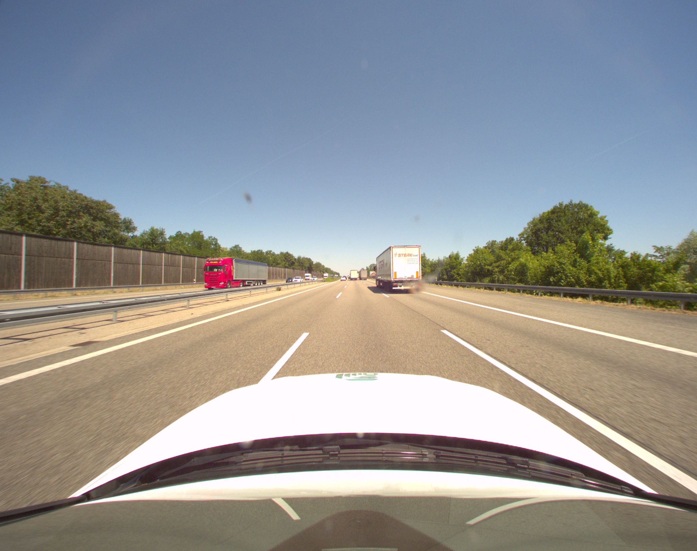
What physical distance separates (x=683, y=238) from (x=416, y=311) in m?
50.5

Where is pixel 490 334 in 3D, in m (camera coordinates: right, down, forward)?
(3.45, 1.50, 6.56)

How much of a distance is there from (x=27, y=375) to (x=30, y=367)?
0.47 m

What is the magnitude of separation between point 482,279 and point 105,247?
44.1m

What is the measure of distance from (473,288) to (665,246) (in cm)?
5269

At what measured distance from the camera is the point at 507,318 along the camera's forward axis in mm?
8869

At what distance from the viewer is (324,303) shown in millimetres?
14870

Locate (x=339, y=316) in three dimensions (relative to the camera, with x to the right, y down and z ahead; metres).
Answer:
(-0.53, 1.58, 9.84)

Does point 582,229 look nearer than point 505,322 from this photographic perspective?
No

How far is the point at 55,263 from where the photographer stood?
24593 millimetres

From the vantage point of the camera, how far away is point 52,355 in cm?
526

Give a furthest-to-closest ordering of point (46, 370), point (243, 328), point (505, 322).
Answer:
point (505, 322) → point (243, 328) → point (46, 370)

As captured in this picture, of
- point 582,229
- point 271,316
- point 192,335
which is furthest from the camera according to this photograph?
point 582,229

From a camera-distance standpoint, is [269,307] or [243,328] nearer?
[243,328]

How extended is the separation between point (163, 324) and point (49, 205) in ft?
97.3

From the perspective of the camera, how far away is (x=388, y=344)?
5.73 meters

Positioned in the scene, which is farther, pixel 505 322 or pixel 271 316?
pixel 271 316

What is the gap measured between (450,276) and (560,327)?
39.0 m

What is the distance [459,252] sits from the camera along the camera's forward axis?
44.9m

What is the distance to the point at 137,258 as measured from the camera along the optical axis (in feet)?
111

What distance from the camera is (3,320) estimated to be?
232 inches

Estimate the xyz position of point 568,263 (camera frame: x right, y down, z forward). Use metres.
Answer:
(16.48, -0.82, 20.01)

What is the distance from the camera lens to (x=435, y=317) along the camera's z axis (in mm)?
9301
